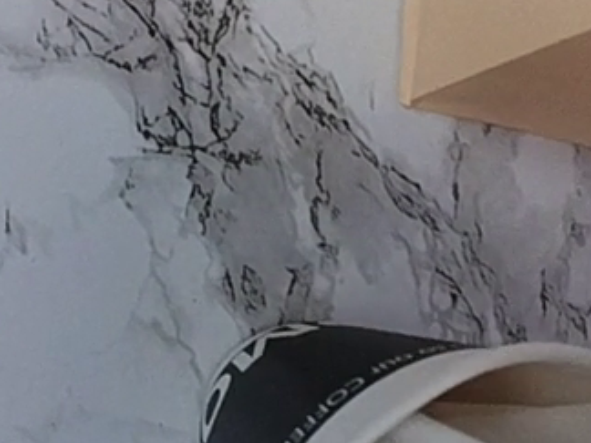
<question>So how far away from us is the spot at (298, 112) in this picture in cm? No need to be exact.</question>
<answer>20 centimeters</answer>
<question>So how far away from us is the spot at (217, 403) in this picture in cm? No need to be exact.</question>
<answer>16 centimeters</answer>
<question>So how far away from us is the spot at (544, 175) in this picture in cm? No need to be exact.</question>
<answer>22 centimeters</answer>
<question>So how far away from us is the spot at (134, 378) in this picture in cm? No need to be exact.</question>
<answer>18 centimeters</answer>
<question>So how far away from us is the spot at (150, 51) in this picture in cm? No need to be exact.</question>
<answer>18 centimeters</answer>
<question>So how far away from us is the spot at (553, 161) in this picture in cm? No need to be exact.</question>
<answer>22 centimeters</answer>
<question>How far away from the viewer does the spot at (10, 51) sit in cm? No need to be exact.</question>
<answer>17 centimeters</answer>
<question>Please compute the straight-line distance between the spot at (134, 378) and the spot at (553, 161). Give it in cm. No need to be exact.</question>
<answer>17 centimeters</answer>
